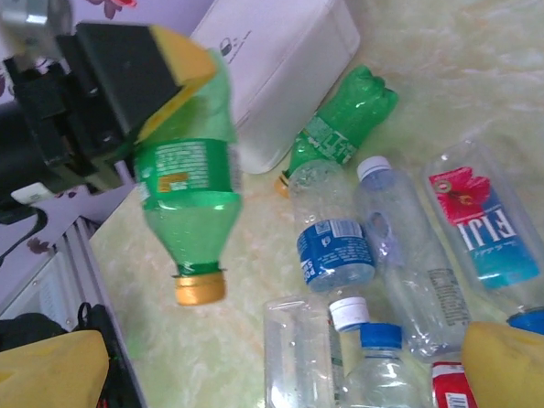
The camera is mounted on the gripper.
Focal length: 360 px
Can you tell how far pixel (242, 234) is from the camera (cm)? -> Close to 44.0 centimetres.
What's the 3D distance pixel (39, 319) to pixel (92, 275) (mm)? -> About 166 millimetres.
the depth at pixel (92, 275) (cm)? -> The depth is 56.2 centimetres.
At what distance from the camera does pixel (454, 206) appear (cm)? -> 27.5 centimetres from the camera.
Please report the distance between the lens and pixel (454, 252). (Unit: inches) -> Maybe 10.4 inches.
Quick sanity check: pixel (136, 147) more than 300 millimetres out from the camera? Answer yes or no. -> No.
